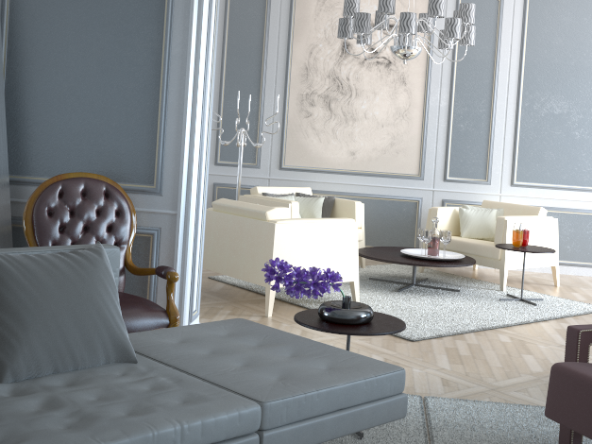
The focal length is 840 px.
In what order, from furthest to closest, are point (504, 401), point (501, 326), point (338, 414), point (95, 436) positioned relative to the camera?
1. point (501, 326)
2. point (504, 401)
3. point (338, 414)
4. point (95, 436)

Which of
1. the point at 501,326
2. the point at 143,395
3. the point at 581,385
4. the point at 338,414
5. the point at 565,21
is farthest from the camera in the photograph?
the point at 565,21

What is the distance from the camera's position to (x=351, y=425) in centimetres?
244

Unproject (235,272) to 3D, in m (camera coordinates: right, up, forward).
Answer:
(-0.37, -0.31, 5.17)

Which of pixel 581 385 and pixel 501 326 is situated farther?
pixel 501 326

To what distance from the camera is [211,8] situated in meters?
3.91

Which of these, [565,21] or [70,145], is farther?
[565,21]

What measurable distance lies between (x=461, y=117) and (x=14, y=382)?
18.6 ft

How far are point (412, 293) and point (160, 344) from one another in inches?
134

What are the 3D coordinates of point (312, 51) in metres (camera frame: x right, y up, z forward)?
(0.14, 1.52, 7.39)

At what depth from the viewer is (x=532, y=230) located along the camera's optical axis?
21.0 feet

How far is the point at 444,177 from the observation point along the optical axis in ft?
24.2

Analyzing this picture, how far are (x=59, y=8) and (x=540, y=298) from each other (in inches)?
153

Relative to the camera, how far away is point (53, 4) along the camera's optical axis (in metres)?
3.89

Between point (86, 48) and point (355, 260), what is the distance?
2.22 meters

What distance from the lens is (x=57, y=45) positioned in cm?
391

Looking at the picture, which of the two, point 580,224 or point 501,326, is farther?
point 580,224

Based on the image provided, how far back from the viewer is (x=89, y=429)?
1936 mm

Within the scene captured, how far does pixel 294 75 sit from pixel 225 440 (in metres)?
5.61

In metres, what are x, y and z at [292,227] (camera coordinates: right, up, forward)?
(-0.02, -0.03, 4.98)

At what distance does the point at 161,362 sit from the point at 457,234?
187 inches

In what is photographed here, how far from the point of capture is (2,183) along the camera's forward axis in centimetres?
382

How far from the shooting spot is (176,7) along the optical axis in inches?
151
